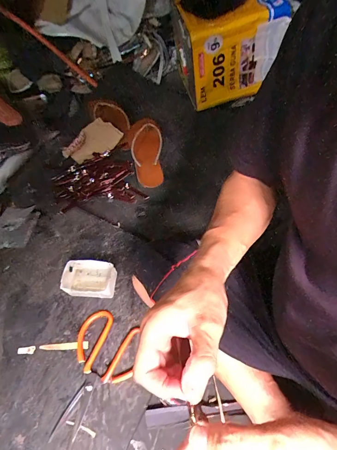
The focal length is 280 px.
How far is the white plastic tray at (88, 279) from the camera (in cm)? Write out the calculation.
Opposite edges: (60, 279), (116, 279)
Real size ≈ 11.6 cm
Size in the image = 116 - 60 = 56 px
Depth = focal length · real size / size in the image = 280 · 11.6 / 56 = 58.0 cm
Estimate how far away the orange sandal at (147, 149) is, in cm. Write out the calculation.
Opposite edges: (140, 120), (156, 187)
Real size ≈ 20.5 cm
Size in the image = √((156 - 140)² + (187 - 120)²) = 69 px
Depth = focal length · real size / size in the image = 280 · 20.5 / 69 = 83.2 cm
